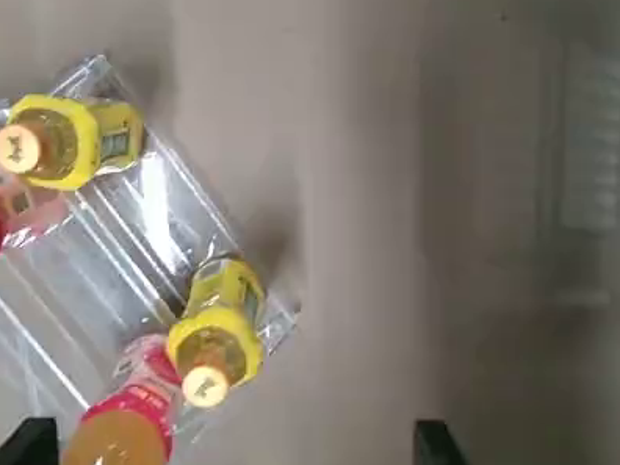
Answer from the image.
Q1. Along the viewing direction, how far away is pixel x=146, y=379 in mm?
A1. Approximately 442 millimeters.

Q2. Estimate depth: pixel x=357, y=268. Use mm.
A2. Approximately 598 millimeters.

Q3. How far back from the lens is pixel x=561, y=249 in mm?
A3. Approximately 606 millimeters.

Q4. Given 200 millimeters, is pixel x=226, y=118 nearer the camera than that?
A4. No.

